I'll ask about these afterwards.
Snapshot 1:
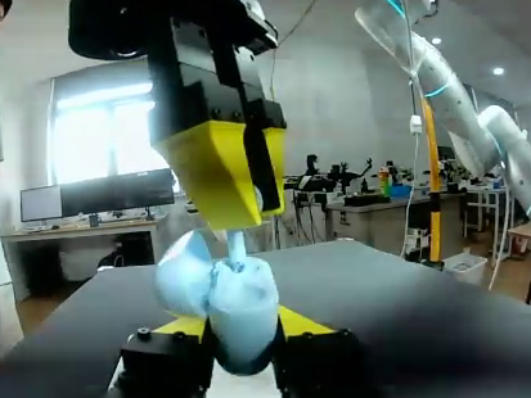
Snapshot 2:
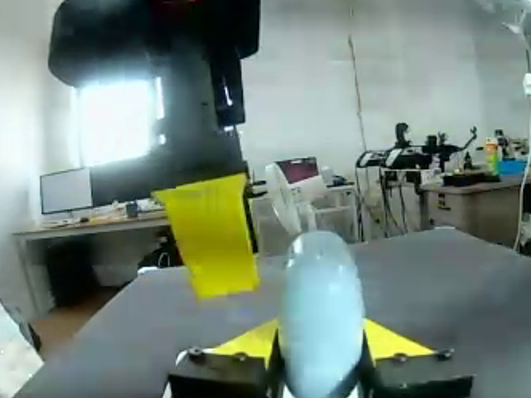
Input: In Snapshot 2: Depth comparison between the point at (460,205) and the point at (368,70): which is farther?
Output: the point at (368,70)
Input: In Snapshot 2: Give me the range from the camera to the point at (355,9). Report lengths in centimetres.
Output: 262 centimetres
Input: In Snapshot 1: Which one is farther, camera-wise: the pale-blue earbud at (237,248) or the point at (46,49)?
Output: the point at (46,49)
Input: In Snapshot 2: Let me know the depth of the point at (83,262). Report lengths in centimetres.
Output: 265 centimetres
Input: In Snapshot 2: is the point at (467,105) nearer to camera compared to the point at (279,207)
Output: no
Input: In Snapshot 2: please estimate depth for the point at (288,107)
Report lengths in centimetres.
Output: 273 centimetres
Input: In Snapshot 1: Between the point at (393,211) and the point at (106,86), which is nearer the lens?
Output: the point at (393,211)
